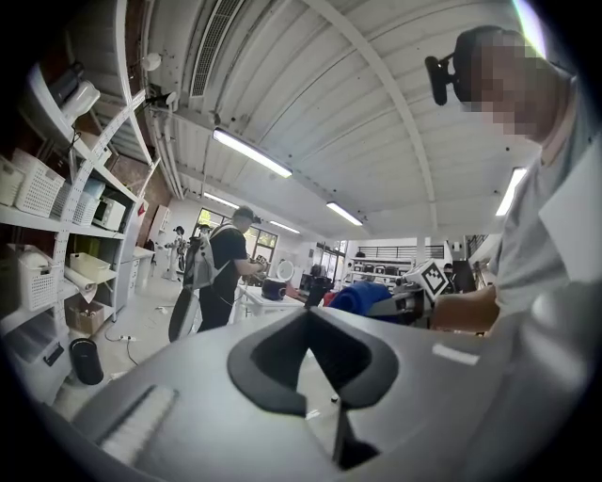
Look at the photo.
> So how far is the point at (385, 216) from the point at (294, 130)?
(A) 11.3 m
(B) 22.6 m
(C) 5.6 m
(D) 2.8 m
(D) 2.8 m
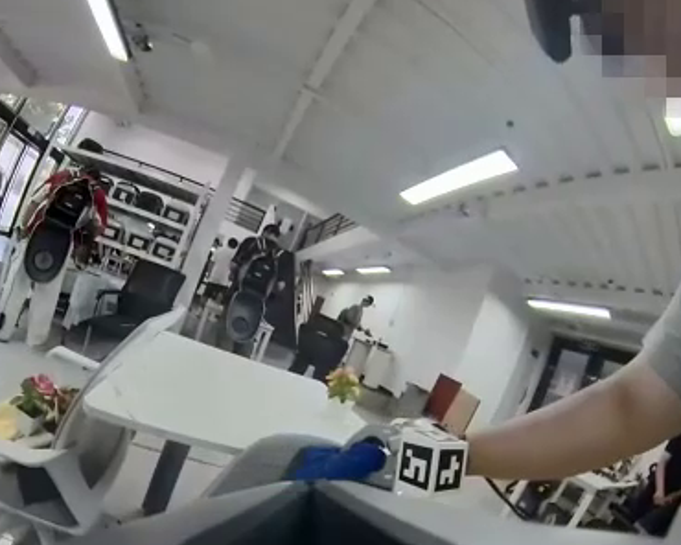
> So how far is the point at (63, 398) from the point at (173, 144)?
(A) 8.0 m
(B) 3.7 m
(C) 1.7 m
(B) 3.7 m
